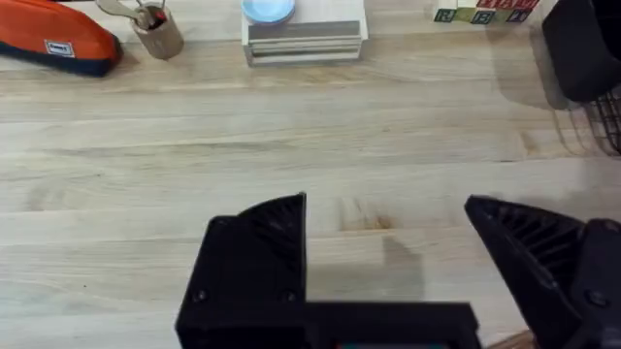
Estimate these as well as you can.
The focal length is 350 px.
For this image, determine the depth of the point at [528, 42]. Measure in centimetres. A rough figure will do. It's 58 centimetres away.
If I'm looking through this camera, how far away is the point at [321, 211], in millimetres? I'd say 493 millimetres.
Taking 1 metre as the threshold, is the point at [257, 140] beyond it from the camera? no
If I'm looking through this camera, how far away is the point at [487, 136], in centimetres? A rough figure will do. The point at [487, 136] sits about 53 centimetres away.
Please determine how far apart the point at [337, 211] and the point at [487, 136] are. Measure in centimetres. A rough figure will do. I'd say 25 centimetres.
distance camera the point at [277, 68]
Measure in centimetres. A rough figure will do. Somewhere near 57 centimetres.
